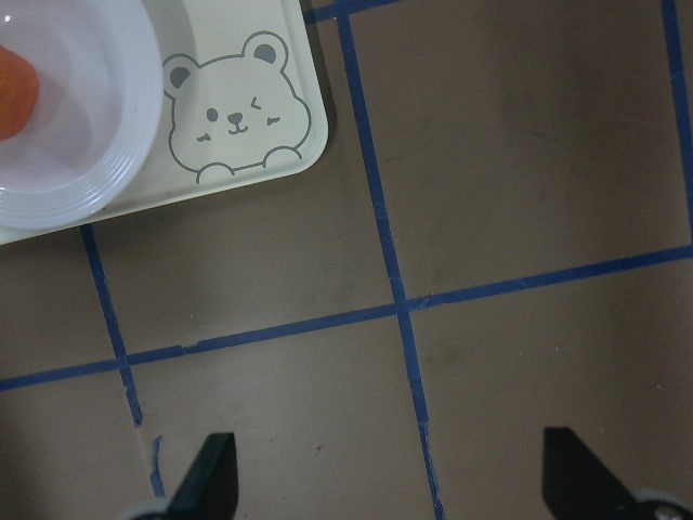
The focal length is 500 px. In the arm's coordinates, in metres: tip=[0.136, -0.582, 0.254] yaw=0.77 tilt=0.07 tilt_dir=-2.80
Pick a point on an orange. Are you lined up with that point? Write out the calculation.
Orange: pixel (17, 73)
Spot straight below the gripper: (384, 304)
Offset right in the image ≈ -0.267 m
Offset up in the image ≈ 0.184 m
Image right, in the arm's axes = (cos(yaw), sin(yaw)) = (cos(0.77), sin(0.77)) = (0.718, 0.696)
Image up, in the arm's axes = (-sin(yaw), cos(yaw)) = (-0.696, 0.718)
Move = offset right × image right + offset up × image up = -0.267 × (0.718, 0.696) + 0.184 × (-0.696, 0.718) = (-0.320, -0.054) m
New position = tip + move = (0.136, -0.582) + (-0.320, -0.054) = (-0.184, -0.636) m
Distance to move = √((-0.320)² + (-0.054)²) = 0.325 m
Lined up (within 0.02 m)? 0.325 ≥ 0.02, so no
